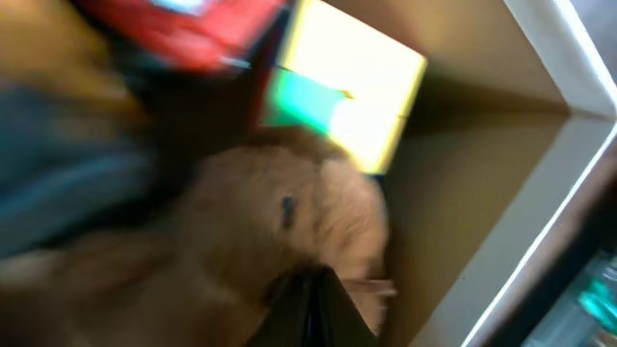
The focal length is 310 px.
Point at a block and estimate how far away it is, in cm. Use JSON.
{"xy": [357, 106], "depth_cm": 12.0}
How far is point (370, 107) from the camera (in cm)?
12.2
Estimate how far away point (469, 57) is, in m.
0.114
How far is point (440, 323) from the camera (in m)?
0.099
